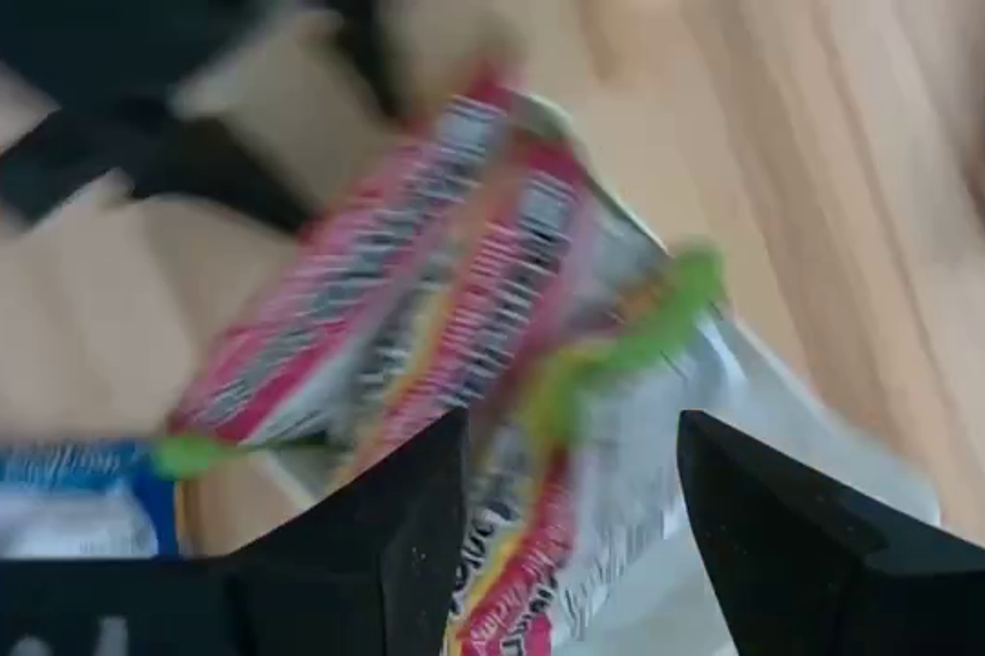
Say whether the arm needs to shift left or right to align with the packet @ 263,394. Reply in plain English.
The packet @ 263,394 lies to the gripper's left.
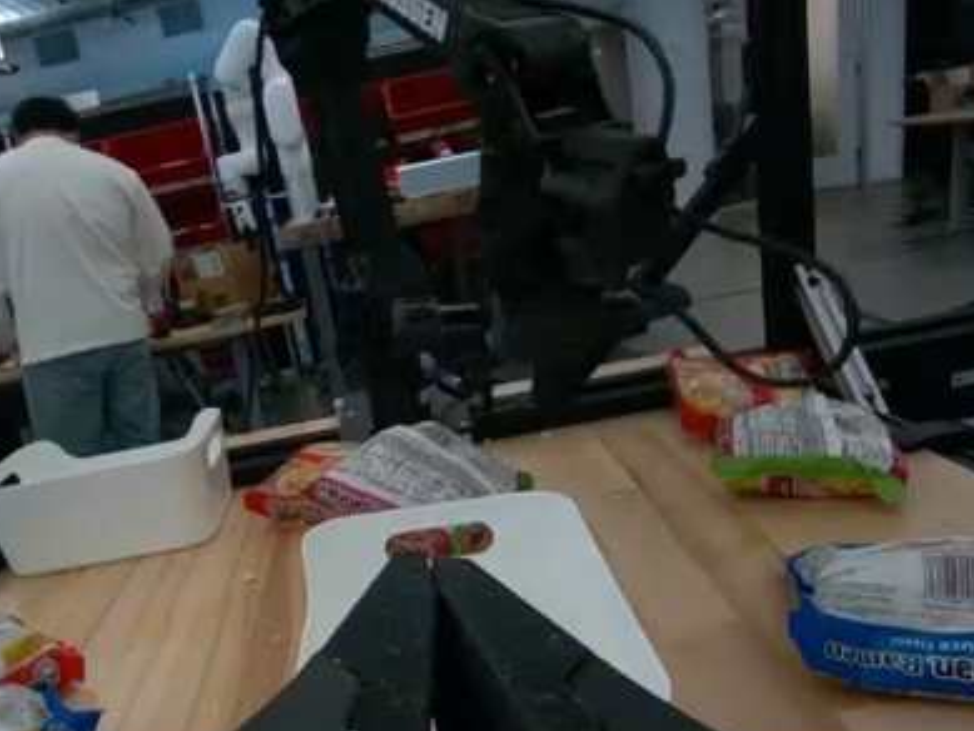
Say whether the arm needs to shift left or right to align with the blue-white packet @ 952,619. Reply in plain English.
The blue-white packet @ 952,619 lies to the gripper's right.
